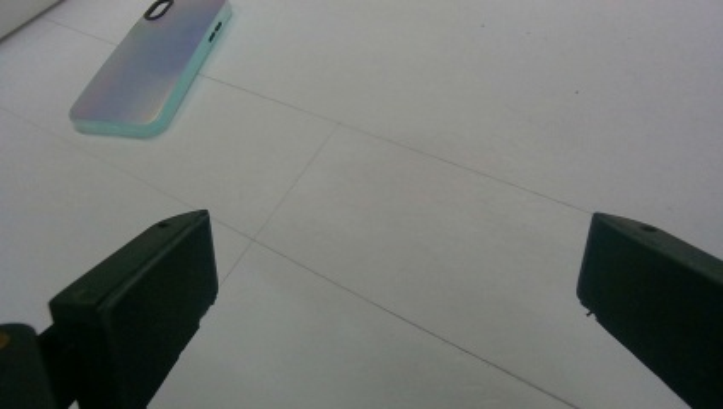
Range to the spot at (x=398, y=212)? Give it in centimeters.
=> 20 centimetres
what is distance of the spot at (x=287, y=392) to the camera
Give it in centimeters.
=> 17 centimetres
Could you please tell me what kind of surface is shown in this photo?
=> A white surface with thin lines
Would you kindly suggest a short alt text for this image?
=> Robot gripper near an iridescent phone case
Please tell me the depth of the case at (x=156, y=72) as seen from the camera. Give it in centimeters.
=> 27 centimetres
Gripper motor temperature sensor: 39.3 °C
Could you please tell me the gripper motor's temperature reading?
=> 39.3 °C
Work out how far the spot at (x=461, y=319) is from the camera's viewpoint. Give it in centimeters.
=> 17 centimetres
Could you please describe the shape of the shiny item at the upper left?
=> Rectangular with rounded corners
